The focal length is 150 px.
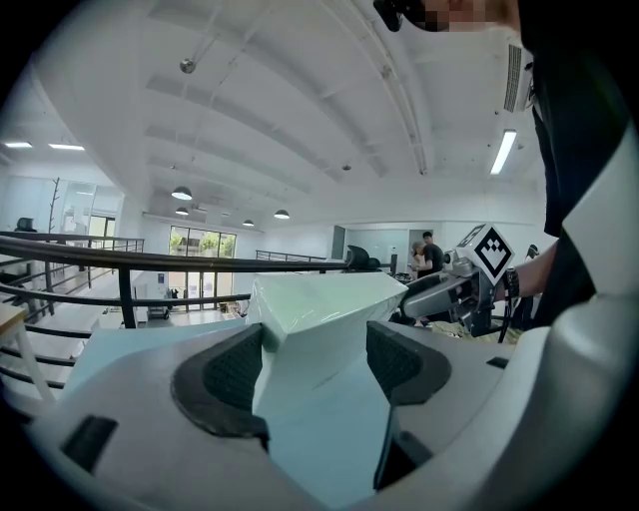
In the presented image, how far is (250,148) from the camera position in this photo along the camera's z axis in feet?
10.819

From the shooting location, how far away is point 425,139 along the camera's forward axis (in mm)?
2076

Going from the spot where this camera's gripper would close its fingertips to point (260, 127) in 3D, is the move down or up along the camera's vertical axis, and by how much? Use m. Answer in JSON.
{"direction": "up", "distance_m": 2.704}

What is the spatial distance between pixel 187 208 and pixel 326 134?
5.859m

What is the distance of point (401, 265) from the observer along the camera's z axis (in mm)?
4827

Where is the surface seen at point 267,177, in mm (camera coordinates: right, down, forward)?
(-1636, -2489, 4578)

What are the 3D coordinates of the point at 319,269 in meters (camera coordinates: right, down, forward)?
(0.024, 0.170, 1.392)

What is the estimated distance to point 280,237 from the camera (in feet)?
22.194

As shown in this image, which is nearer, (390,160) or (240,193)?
(390,160)

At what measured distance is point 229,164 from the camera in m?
3.707

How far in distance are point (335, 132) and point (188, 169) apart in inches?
178.35

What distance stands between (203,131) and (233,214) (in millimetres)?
4101

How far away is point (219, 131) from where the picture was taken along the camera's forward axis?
2.529m

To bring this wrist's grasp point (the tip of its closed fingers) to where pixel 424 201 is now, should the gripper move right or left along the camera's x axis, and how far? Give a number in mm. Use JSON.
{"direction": "right", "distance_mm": 2787}

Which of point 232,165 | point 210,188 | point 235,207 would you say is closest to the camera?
point 232,165

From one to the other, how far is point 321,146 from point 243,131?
6.208ft

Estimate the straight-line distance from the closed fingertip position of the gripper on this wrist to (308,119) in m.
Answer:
3.552

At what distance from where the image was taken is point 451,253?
0.642ft

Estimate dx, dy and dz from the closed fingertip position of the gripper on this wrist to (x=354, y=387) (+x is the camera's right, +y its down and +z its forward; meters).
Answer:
(0.094, 0.307, 0.202)

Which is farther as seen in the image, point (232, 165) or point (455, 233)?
point (232, 165)

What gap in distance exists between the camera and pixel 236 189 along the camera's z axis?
4.966 meters

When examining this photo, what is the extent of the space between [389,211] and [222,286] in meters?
8.464

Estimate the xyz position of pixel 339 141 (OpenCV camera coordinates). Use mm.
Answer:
(543, -2552, 2990)

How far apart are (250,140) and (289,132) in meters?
1.015

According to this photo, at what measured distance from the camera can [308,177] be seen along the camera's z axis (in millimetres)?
4785

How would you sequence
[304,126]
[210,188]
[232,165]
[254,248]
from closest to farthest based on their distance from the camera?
[304,126] → [232,165] → [210,188] → [254,248]

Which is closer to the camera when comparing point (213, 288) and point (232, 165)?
point (232, 165)
